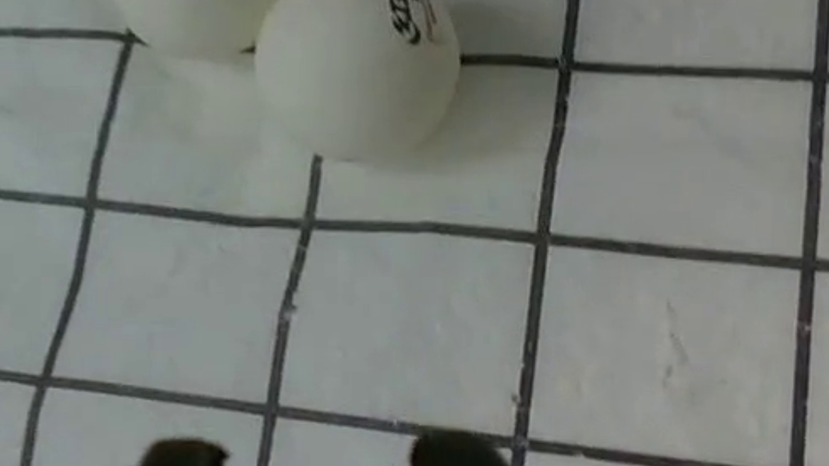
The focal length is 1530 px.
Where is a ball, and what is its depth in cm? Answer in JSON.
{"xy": [360, 49], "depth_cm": 26.8}
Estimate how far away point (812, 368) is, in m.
0.264
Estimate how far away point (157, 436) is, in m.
0.289
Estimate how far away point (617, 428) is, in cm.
26.9
